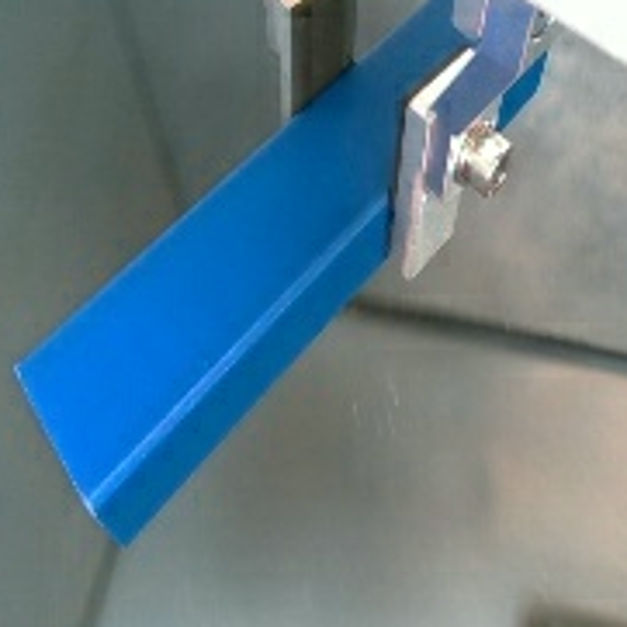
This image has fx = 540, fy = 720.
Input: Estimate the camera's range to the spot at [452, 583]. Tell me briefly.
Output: Around 271 mm.
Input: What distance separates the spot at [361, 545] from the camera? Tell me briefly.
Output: Estimated at 279 mm.
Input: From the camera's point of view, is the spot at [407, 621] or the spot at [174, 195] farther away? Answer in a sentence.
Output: The spot at [174, 195] sits farther back.
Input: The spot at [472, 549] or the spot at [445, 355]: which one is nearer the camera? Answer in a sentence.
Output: The nearer one is the spot at [472, 549].
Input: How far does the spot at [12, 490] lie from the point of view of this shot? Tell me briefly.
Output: Estimated at 245 mm.
